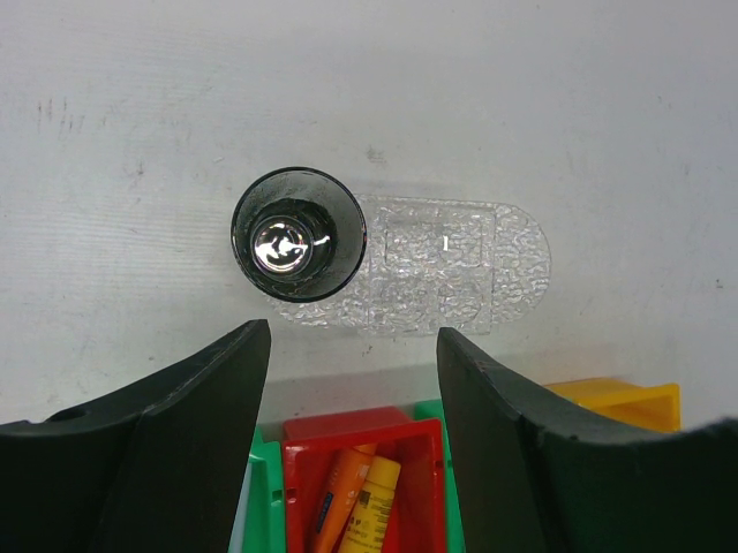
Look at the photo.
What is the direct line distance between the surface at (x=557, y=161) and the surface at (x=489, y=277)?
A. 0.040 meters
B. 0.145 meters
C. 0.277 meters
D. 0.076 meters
B
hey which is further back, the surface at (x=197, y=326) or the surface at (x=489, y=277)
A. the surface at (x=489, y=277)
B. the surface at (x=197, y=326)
A
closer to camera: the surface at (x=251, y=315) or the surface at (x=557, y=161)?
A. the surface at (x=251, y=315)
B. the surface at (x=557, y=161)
A
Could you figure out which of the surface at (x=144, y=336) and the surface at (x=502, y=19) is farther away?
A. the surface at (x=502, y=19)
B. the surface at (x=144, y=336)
A
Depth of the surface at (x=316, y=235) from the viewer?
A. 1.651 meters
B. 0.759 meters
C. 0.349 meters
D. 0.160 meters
C
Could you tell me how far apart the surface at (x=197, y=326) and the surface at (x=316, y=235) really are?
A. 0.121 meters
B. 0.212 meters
A
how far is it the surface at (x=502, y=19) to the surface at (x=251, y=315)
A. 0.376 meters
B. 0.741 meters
A
